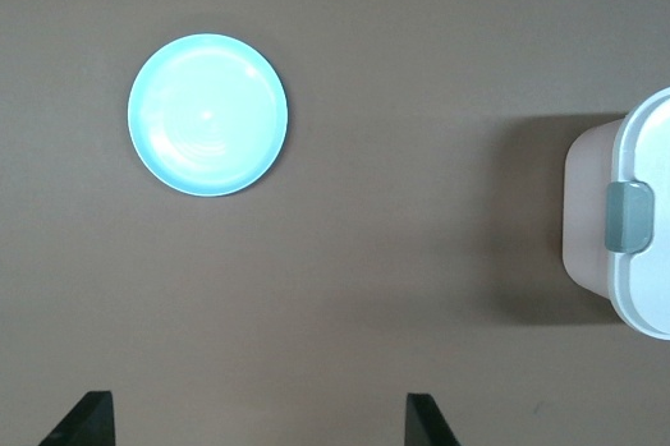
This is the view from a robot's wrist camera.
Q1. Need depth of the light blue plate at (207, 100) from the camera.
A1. 23.1 inches

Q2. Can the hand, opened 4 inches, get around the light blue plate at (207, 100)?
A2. nope

